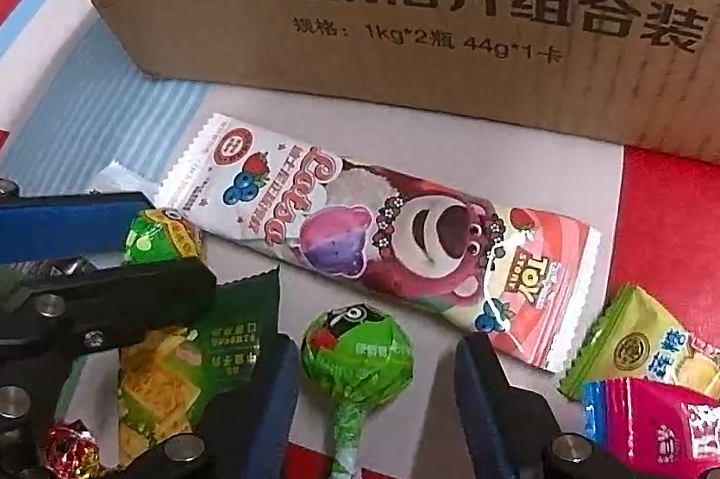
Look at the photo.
will need to grip the pink packet near (490, 266), how wide is it
Roughly is fine. -> I'd say 3 centimeters.
In this picture, how far from the camera is the pink packet near (490, 266)? Roughly is fine. -> It's about 13 centimeters away.
